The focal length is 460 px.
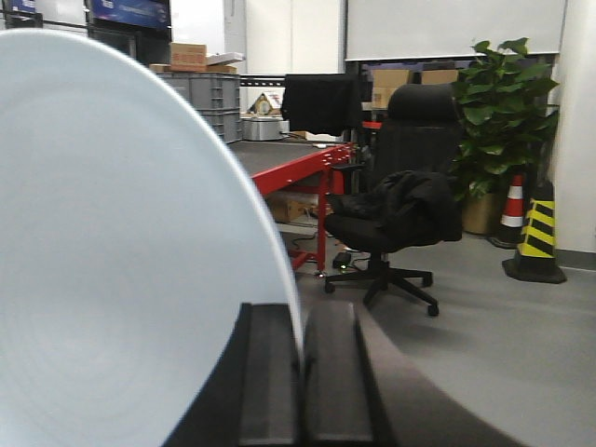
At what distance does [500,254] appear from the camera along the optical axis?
122.50 inches

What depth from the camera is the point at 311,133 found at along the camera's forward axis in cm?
306.7

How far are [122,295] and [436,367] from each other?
193.8 cm

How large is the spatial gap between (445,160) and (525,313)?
858mm

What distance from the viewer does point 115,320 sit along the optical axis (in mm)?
156

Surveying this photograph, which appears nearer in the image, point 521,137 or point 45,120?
point 45,120

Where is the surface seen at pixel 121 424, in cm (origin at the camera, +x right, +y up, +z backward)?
(-5.8, -7.1, -15.3)

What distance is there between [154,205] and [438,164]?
2376mm

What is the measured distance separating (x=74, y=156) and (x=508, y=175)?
11.245ft

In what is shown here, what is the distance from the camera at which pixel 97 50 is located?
0.445 ft

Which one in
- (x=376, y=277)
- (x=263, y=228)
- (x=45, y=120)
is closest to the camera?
(x=263, y=228)

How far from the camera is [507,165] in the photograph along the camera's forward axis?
3.070 meters

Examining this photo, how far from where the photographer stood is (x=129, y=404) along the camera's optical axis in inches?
6.01

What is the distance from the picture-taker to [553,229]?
2.661 meters

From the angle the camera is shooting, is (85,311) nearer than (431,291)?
Yes

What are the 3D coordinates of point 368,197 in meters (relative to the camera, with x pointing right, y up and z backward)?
(0.372, 0.054, -2.431)

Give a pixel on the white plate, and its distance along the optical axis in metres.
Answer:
[122,252], 0.152 metres

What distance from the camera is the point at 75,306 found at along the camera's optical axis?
0.161 metres
